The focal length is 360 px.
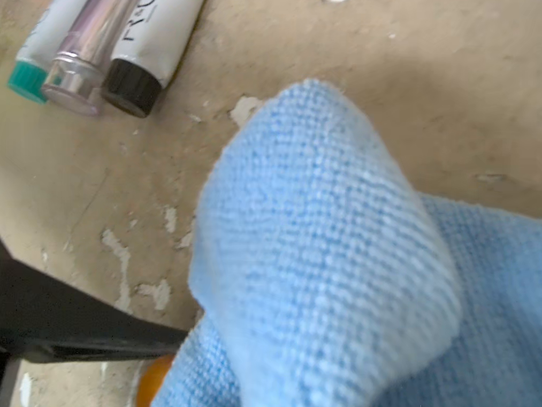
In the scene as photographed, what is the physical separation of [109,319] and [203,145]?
92 mm

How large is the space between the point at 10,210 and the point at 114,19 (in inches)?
6.58

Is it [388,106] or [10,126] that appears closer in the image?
[388,106]

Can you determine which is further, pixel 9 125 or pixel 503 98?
pixel 9 125

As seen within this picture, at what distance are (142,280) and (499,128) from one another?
16.9cm

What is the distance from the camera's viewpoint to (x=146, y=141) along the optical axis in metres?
0.212

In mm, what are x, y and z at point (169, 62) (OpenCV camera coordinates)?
(-57, -74, 199)

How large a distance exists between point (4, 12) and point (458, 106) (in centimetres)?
50.7

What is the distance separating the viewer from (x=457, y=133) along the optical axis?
0.120 meters

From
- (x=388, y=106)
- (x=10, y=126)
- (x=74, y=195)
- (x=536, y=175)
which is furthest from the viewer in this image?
(x=10, y=126)

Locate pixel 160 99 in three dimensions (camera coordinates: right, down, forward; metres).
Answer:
(-0.066, -0.059, 0.214)

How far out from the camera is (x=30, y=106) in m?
0.312

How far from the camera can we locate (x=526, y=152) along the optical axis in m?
0.108

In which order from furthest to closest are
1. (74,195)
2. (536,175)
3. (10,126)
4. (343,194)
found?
1. (10,126)
2. (74,195)
3. (536,175)
4. (343,194)

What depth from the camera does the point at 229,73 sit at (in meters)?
0.187

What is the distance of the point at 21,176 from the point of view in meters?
0.291

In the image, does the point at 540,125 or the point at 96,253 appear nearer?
the point at 540,125

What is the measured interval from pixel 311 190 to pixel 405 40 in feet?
0.330

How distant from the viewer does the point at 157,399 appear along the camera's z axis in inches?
4.01

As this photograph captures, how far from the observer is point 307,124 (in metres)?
0.073

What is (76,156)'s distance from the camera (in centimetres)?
25.2

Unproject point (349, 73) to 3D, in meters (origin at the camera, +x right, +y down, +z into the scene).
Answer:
(0.033, -0.051, 0.147)

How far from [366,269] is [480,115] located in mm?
86
